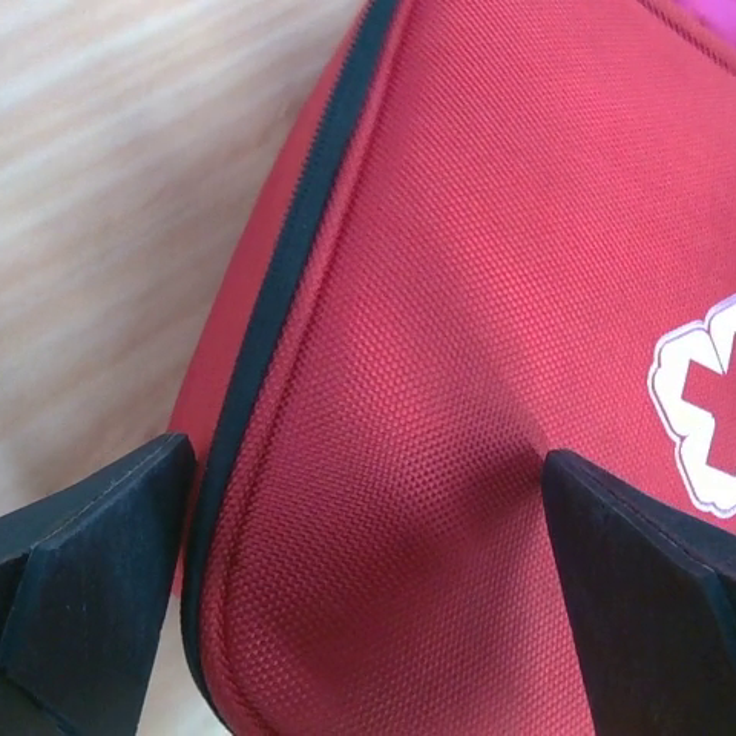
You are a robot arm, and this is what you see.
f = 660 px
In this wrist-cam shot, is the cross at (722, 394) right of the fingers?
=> yes
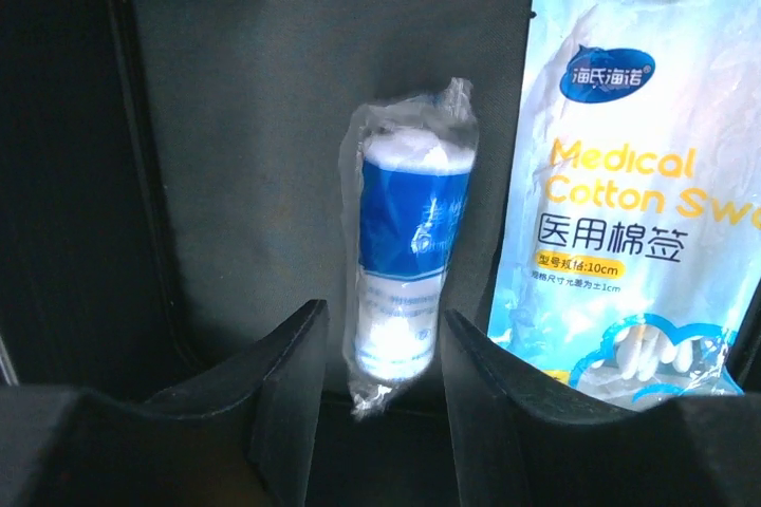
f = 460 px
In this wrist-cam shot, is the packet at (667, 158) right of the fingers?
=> yes
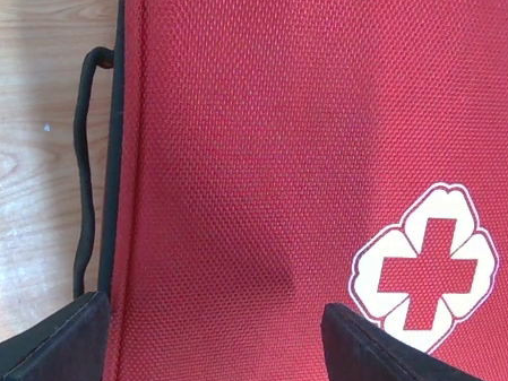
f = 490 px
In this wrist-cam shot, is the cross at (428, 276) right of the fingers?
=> yes
